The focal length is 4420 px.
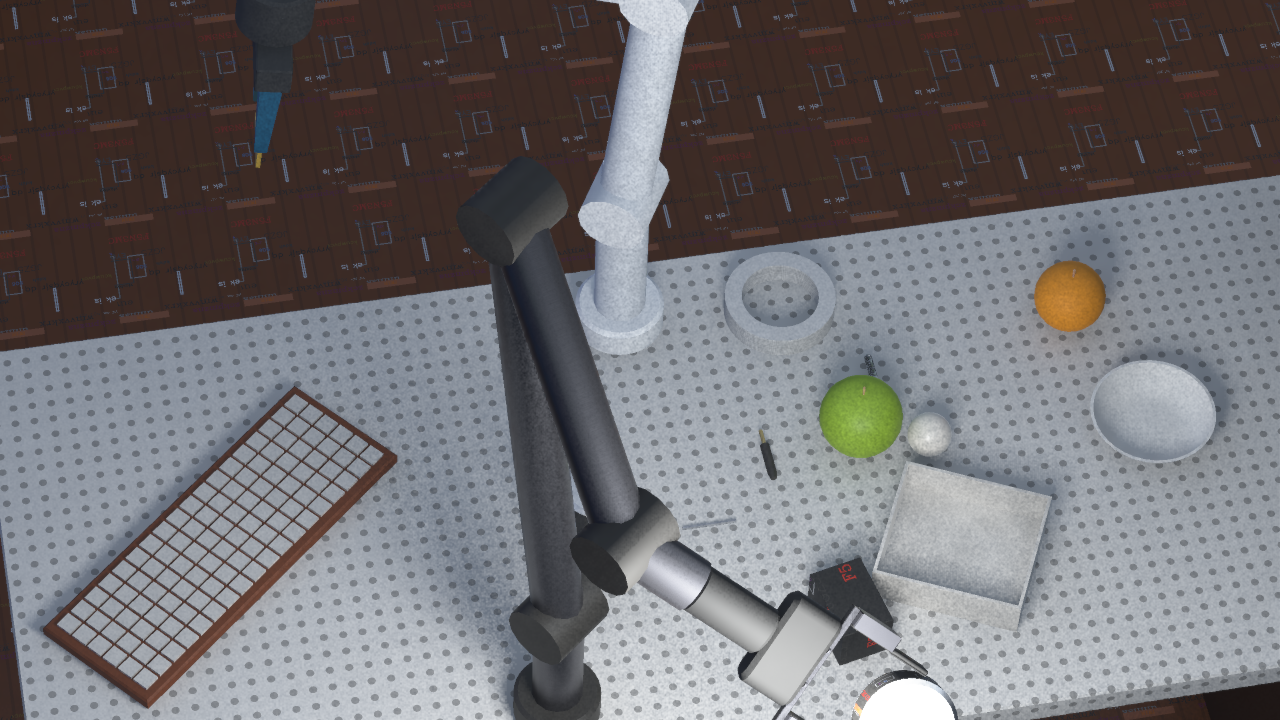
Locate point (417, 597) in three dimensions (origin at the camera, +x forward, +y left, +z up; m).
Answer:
(4.158, 0.209, -0.223)

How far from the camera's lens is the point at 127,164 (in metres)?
5.65

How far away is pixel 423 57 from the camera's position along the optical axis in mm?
5769

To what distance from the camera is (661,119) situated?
4.06m

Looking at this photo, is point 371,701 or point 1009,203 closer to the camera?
point 371,701

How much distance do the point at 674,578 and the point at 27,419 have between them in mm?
931

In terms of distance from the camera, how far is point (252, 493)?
165.57 inches

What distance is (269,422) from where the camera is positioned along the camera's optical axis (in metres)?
4.25

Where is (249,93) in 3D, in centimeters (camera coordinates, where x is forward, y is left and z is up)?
(572.6, 50.5, 34.5)

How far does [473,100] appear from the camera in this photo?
5729 mm

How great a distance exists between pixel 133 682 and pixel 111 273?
153.8cm

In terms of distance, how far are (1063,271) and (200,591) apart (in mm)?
899

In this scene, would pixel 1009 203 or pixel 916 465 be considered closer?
pixel 916 465

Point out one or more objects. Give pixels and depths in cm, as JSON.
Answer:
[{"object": "box", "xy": [838, 599], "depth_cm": 410.9}]

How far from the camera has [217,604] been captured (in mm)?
4127

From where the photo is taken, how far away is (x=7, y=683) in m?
5.19

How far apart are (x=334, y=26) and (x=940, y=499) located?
179.8cm
